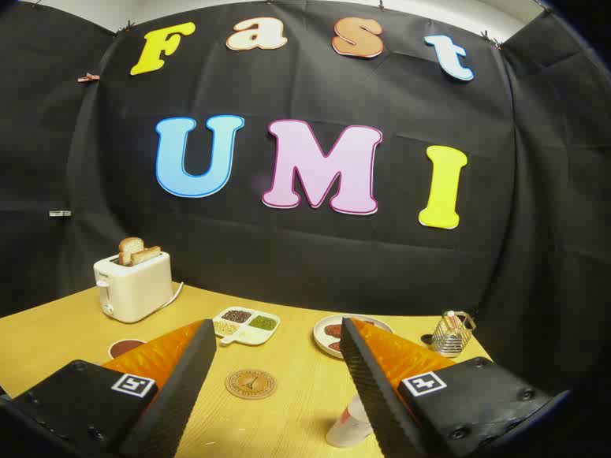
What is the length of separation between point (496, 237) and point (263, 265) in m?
0.84

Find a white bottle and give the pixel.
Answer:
[351, 422]

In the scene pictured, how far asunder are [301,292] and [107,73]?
144.1cm

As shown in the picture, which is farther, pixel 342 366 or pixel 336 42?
pixel 336 42

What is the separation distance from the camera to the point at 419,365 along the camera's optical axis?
8.7 cm

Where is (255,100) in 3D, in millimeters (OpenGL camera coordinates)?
(-157, 488, -746)

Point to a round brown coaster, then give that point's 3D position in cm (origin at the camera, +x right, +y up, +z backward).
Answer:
(251, 385), at (-8.9, -32.4, -37.7)

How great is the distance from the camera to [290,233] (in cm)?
77.8

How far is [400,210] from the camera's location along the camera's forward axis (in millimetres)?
764

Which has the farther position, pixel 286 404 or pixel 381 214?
pixel 381 214

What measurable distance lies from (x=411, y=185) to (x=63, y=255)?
145.9 centimetres

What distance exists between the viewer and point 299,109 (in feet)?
2.45

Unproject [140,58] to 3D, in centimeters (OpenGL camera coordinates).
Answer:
(-72.6, 88.1, -73.1)

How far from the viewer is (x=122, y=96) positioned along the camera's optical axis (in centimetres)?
75.6

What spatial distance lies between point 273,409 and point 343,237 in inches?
22.54

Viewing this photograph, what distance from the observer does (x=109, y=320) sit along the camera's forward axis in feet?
1.54

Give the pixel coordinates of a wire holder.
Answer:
(455, 332)

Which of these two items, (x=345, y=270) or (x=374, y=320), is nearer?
(x=374, y=320)

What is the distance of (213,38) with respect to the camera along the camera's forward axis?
2.362ft

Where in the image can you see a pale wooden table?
(32, 350)

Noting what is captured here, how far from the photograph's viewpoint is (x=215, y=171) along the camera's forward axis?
30.11 inches

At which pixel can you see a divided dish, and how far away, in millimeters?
[245,324], 590 millimeters

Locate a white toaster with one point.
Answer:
[132,286]
